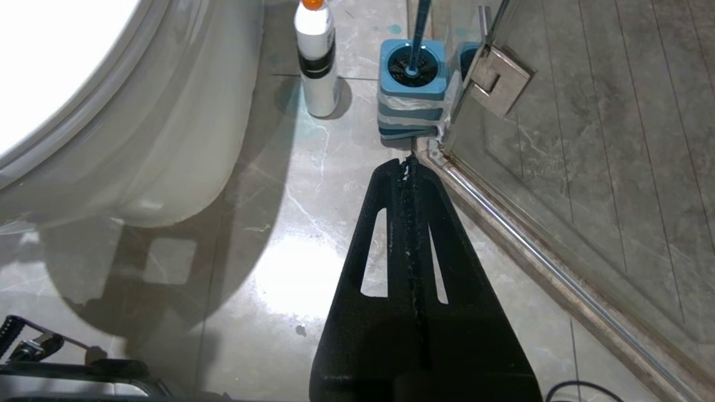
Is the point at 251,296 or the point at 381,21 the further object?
the point at 381,21

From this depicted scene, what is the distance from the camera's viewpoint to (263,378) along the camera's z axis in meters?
0.63

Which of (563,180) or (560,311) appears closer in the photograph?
(563,180)

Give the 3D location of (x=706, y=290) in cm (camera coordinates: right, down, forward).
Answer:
(40.5, 10.4, 47.3)

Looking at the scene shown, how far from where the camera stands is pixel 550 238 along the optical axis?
2.106ft

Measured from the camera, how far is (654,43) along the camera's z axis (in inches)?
12.73

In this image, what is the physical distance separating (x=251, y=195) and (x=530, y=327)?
52.1cm

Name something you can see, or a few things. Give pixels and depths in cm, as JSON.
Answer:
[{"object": "cleaner", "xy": [315, 52], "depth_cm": 60.5}]

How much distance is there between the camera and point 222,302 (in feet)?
2.19

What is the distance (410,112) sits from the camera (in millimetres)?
646

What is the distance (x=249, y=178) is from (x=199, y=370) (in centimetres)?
32.2

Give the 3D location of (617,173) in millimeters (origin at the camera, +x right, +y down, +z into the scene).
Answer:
(281, -30, 445)

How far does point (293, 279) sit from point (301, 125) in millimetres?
286

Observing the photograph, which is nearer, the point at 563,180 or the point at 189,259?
the point at 563,180

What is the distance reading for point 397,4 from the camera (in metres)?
0.86

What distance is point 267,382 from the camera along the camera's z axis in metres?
0.63

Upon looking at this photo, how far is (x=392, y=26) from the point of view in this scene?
2.778 ft

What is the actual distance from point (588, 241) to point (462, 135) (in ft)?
0.75
